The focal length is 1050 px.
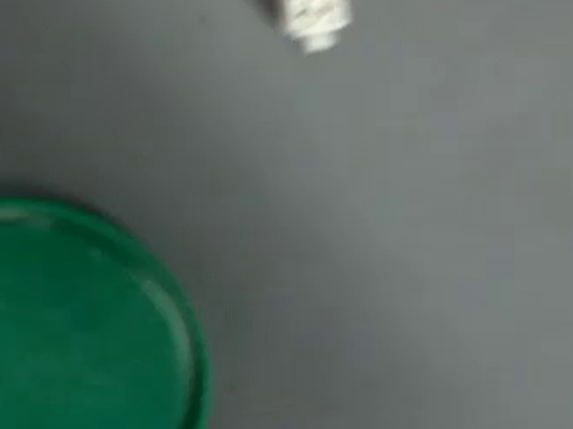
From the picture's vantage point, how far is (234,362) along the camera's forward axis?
0.241 meters

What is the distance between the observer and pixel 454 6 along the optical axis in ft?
0.719

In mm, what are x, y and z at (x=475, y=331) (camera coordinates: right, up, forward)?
(43, -27, 242)

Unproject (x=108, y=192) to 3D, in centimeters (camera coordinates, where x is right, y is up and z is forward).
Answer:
(-3.9, 0.5, 22.7)

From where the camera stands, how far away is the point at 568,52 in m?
0.223

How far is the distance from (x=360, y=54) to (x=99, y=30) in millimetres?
54

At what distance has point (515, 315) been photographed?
241 mm

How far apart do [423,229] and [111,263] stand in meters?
0.069

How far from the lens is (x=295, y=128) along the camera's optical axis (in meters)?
0.225

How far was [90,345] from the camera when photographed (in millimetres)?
234

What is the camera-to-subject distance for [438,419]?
248 millimetres

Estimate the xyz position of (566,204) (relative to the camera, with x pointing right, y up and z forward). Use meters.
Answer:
(0.061, 0.002, 0.233)

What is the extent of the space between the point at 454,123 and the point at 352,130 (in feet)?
0.071

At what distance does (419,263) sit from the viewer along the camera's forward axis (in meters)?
0.236

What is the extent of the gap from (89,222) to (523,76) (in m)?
0.096

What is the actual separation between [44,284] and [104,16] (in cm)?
5.9

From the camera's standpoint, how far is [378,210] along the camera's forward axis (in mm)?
232
